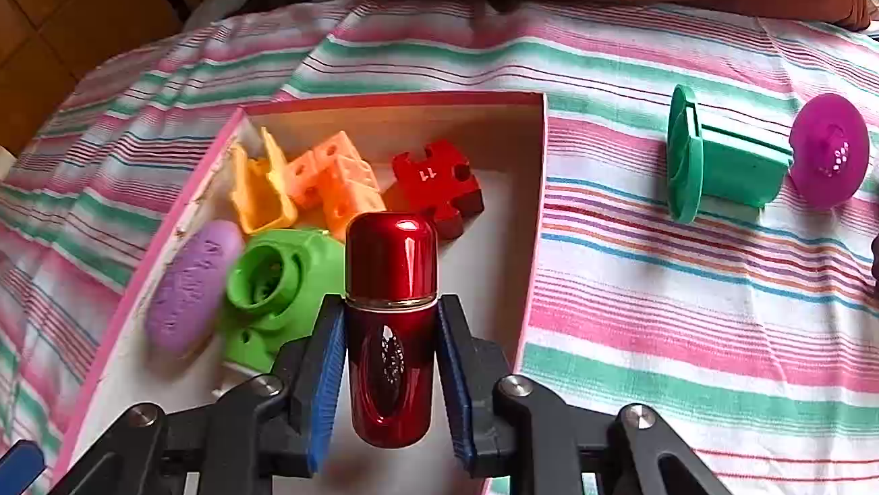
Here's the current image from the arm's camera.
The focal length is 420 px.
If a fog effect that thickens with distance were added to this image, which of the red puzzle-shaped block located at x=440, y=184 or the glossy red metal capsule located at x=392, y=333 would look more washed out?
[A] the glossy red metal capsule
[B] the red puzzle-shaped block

[B] the red puzzle-shaped block

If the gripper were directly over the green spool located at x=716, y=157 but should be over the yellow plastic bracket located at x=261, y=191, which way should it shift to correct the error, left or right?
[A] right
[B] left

[B] left

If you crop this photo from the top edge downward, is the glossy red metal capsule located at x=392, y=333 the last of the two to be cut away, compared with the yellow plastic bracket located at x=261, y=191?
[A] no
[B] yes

[B] yes

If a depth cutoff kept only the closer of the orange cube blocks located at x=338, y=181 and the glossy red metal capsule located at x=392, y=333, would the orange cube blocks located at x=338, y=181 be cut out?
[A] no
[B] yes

[B] yes

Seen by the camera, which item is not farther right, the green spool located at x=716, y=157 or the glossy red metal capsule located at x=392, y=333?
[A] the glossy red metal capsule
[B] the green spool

[A] the glossy red metal capsule

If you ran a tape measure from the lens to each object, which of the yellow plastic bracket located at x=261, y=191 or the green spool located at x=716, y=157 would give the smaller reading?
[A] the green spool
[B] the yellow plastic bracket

[A] the green spool

